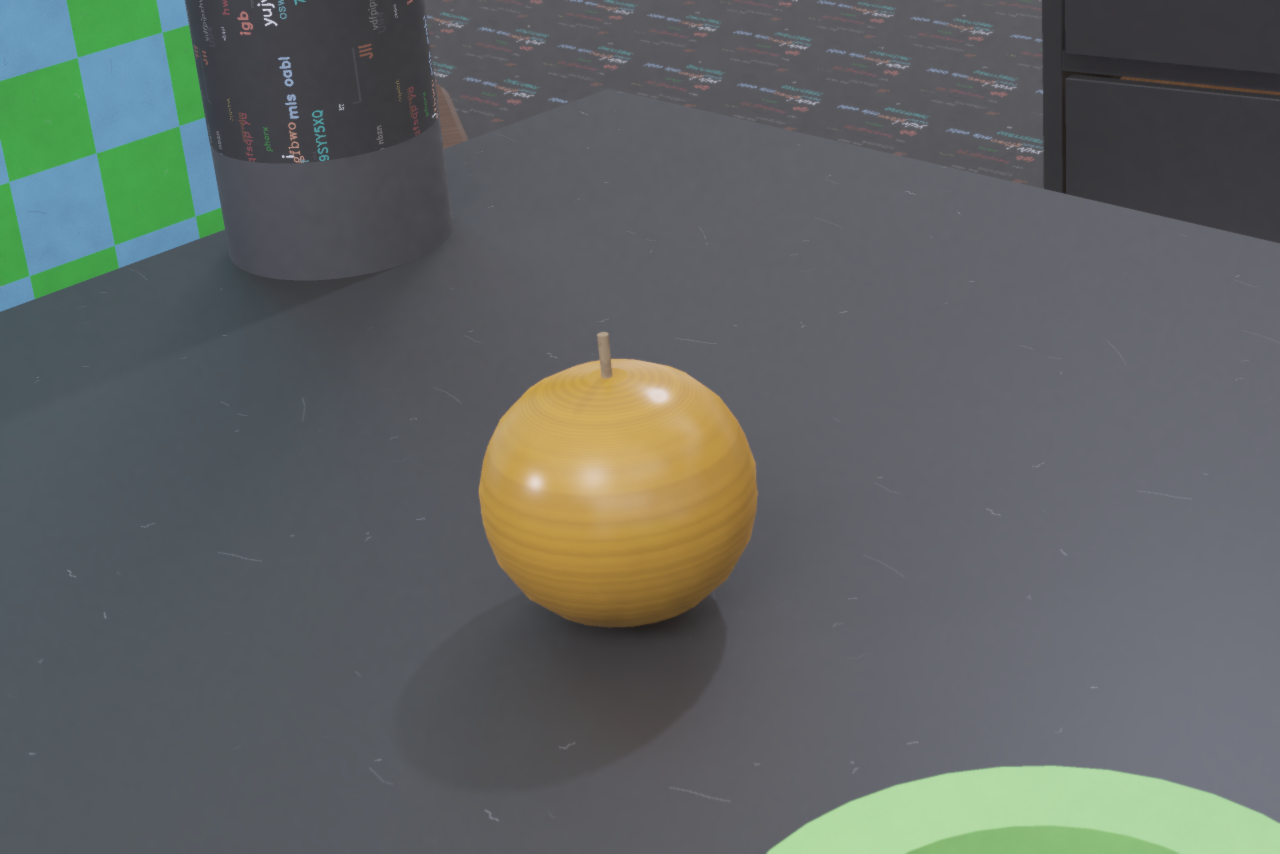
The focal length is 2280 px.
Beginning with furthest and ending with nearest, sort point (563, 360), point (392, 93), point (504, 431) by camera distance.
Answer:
1. point (392, 93)
2. point (563, 360)
3. point (504, 431)

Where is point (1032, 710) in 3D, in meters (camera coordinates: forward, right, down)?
(0.478, 0.082, 0.059)

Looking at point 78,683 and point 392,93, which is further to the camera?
point 392,93

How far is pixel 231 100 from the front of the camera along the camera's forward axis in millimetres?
720

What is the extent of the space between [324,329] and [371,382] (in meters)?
0.047

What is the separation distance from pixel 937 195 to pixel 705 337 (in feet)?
0.430

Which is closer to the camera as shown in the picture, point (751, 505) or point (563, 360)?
point (751, 505)

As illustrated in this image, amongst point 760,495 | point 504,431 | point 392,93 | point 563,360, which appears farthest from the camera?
point 392,93

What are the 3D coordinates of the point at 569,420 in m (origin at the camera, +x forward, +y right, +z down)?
(0.497, -0.015, -0.001)

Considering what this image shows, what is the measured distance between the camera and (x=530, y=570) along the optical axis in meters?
0.502

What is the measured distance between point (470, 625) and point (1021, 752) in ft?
0.445

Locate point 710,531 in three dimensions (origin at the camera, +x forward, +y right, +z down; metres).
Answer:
(0.498, 0.015, 0.023)

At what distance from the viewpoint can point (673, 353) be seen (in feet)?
2.169

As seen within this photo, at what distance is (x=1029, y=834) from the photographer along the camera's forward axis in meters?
0.403

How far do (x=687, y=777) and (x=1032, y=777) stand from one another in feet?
0.265

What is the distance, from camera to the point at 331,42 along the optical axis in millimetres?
706

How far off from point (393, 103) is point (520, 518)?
10.36 inches

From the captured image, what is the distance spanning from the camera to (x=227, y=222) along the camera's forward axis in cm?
75.2

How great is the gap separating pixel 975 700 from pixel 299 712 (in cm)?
14.7

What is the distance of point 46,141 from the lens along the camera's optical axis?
107.4 centimetres

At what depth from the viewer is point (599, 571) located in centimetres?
49.4

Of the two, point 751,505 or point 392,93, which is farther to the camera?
point 392,93

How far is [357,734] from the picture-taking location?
492 mm
